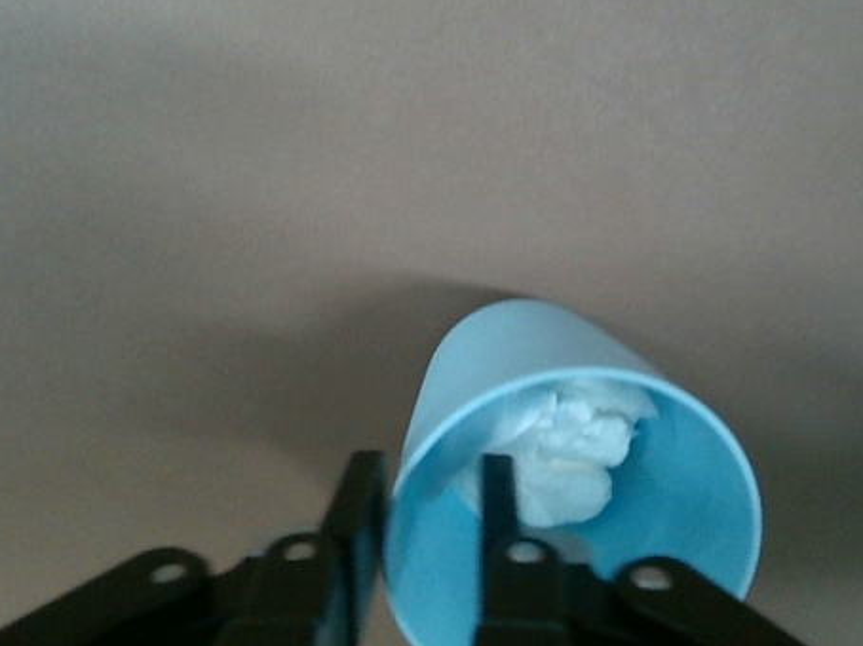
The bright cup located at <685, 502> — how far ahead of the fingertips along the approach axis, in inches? 0.4 in
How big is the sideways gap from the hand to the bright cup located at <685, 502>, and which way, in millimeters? 59 mm right
